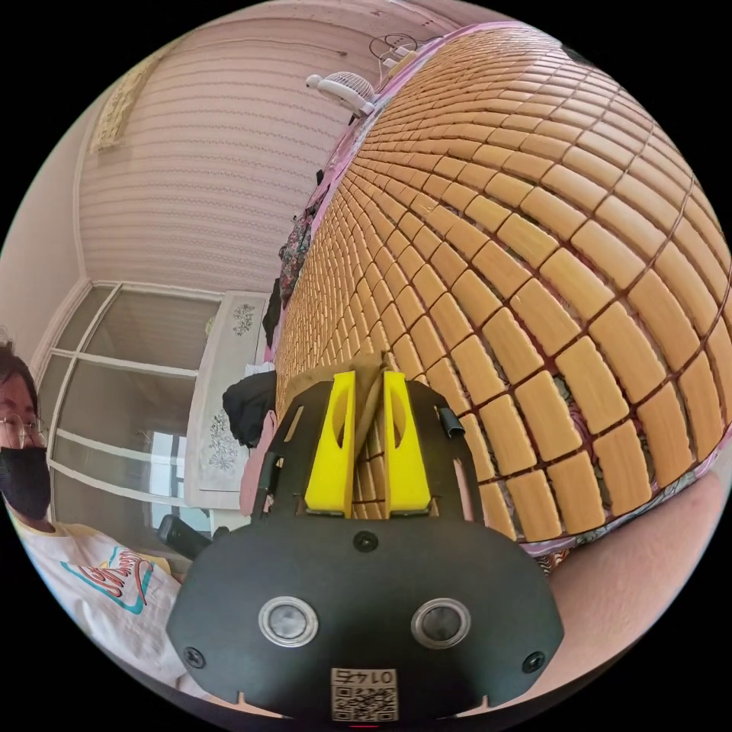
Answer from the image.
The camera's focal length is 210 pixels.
[request] From the camera's point of view, is the spot at (377,511) or the spot at (384,566) farther away?
[reply] The spot at (377,511)
[request] From the camera's point of view, is the spot at (226,266) or the spot at (393,298) farther away?
[reply] The spot at (226,266)
[request] From the camera's point of view, is the spot at (220,243) or the spot at (308,303) farther away?
[reply] The spot at (220,243)
[request] Estimate, in the real 3D scene, the distance from the spot at (226,266) to the spot at (456,257). No need to be exact.
[reply] Approx. 212 cm
[request] How far does the camera sit from the spot at (456,257)? No need to be exact.
[reply] Approx. 13 cm
